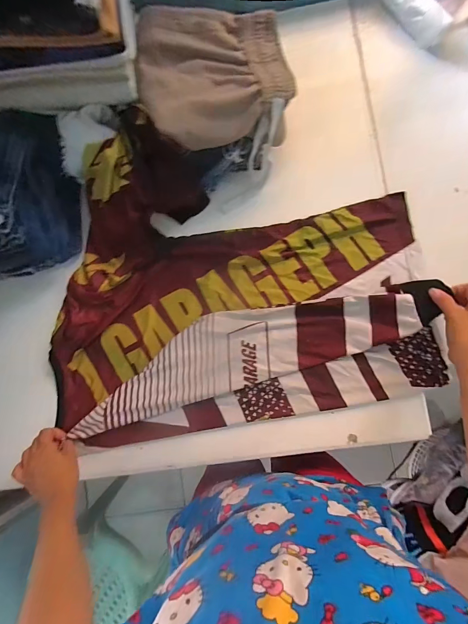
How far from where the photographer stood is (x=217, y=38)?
471 mm

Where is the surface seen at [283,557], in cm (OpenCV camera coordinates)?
(4.3, 21.4, 26.7)

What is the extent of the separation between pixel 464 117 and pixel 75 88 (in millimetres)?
691

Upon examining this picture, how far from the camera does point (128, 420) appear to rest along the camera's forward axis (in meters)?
0.524

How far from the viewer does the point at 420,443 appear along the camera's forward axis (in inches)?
43.33

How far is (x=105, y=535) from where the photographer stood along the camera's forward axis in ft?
2.650

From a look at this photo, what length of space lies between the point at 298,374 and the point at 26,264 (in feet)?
1.588

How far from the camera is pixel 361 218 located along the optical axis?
0.527m

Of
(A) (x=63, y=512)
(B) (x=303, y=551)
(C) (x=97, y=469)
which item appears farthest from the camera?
(C) (x=97, y=469)

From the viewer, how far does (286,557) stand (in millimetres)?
266

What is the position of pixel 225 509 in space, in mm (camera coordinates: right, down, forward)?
(-10, 263, 409)

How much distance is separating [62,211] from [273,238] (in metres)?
0.370

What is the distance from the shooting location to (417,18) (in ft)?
1.806

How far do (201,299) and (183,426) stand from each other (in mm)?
220

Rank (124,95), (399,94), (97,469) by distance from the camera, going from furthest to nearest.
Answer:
(399,94), (97,469), (124,95)

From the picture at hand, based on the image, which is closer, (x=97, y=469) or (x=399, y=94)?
(x=97, y=469)

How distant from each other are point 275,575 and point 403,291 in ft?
1.394

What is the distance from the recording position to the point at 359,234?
0.539 meters

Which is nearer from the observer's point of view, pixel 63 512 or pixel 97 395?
pixel 63 512

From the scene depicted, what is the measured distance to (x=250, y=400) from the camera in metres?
0.525

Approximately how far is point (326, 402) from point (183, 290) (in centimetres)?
30.6

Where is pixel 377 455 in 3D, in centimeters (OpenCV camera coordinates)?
(52.7, 52.8, 113.1)

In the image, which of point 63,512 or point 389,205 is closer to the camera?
point 63,512
